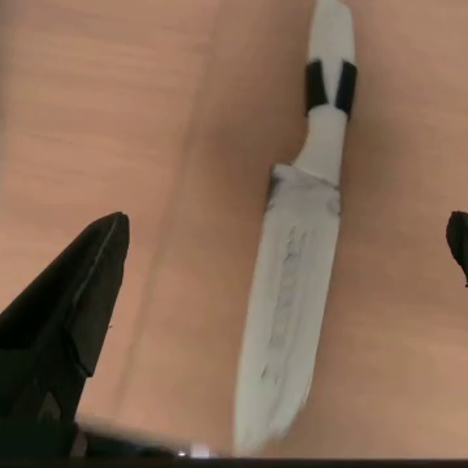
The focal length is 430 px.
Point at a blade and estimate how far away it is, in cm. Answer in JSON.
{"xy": [294, 261], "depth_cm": 21.7}
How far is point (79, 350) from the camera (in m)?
0.09
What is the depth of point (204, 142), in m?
0.25
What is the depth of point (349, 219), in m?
0.24
